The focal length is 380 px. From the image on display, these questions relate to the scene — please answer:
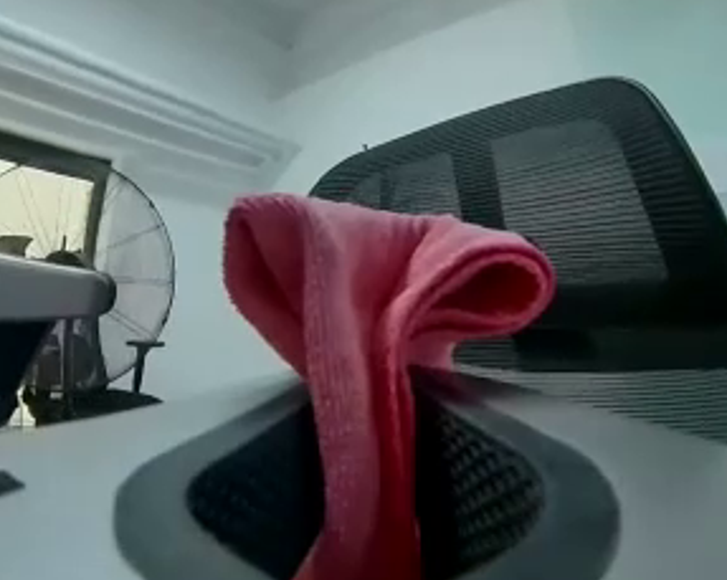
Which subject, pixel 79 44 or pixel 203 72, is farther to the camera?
pixel 203 72

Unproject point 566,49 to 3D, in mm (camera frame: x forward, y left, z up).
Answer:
(1314, -904, 1012)

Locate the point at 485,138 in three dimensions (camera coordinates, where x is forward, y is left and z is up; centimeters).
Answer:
(26.9, -9.5, 11.4)

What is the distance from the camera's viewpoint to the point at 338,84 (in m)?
2.23

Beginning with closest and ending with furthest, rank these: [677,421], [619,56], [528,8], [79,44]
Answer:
[677,421] → [619,56] → [528,8] → [79,44]

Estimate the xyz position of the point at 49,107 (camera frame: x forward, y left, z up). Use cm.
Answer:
(169.6, 185.9, 93.1)

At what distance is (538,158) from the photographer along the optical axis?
23.5 cm

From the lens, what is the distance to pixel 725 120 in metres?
0.95

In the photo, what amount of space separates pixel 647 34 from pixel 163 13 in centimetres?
282.0

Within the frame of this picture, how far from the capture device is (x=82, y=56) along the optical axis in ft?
4.56

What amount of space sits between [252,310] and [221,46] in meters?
2.99

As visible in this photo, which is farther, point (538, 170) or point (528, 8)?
point (528, 8)

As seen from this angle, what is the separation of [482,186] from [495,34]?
1.80 m

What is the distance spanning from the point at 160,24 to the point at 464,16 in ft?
6.52

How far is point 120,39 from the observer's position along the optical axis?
1.79 m

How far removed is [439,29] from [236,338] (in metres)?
2.46

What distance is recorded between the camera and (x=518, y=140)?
247 mm

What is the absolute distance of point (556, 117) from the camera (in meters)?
0.22

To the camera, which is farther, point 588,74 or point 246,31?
point 246,31

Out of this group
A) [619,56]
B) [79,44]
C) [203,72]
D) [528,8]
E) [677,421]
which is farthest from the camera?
[203,72]

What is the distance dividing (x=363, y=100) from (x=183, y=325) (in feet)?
6.23

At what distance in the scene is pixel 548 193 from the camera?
0.23 metres

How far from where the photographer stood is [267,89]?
2648mm
